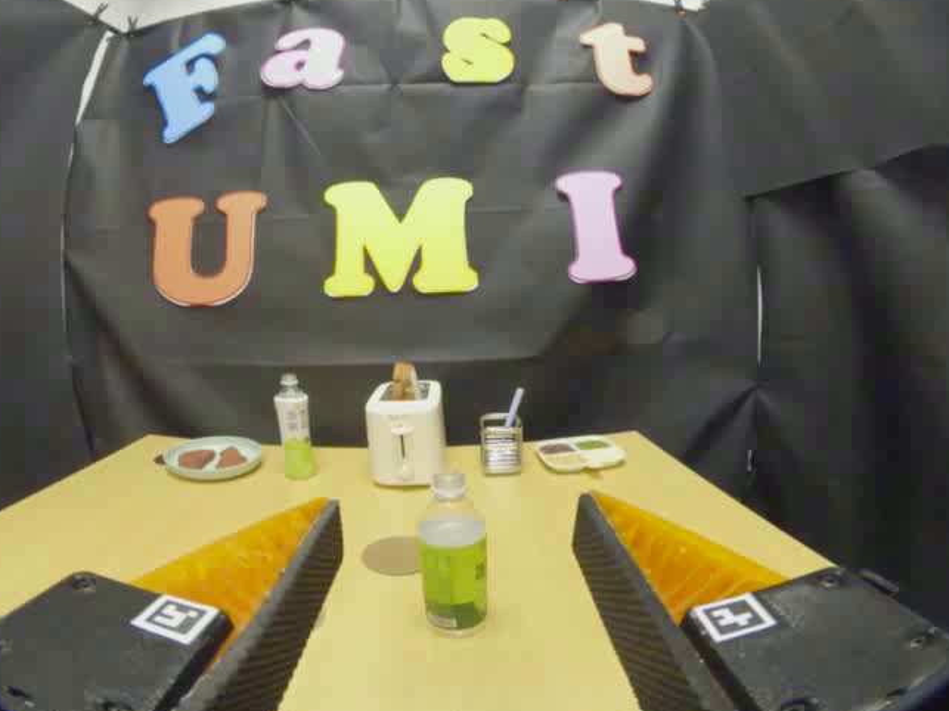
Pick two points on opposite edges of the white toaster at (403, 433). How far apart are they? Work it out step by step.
True span ≈ 12.2 cm
Opposite edges: (368, 436), (443, 431)
Apparent span = sqrt((443 - 368)^2 + (436 - 431)^2) = 75 px
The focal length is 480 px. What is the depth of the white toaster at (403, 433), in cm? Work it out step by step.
Depth = focal length * true span / apparent span = 480 * 12.2 / 75 = 78.1 cm
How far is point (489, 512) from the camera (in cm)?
63.5
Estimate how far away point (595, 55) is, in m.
1.087
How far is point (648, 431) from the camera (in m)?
1.042
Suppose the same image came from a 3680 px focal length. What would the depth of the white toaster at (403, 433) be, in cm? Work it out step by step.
Depth = focal length * true span / apparent span = 3680 * 12.2 / 75 = 598.6 cm
